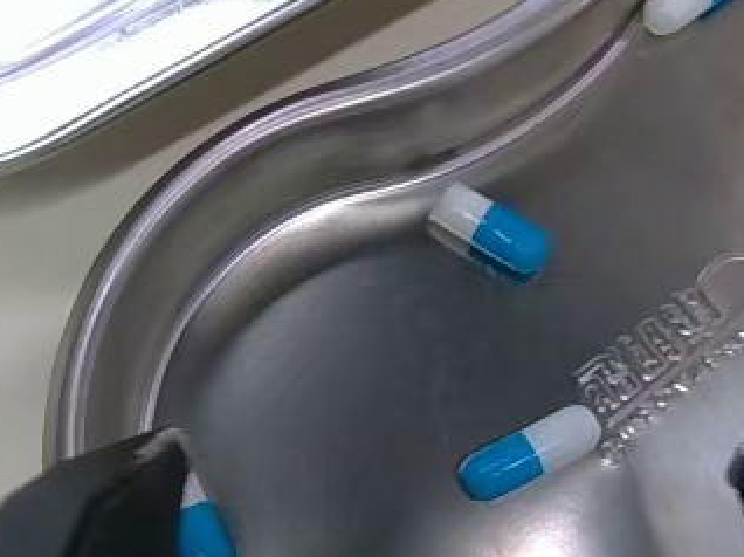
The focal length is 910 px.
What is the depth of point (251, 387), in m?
0.135
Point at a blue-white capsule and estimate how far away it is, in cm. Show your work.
Pixel: (471, 223)
Endpoints: (435, 206), (544, 260)
Size in pixels = sqrt((544 - 435)^2 + (260 - 206)^2) = 122 px
Physical size: about 1.8 cm
Distance from the camera = focal length * physical size / size in pixels = 910 * 1.8 / 122 = 13.4 cm
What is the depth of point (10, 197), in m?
0.142
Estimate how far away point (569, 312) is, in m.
0.138
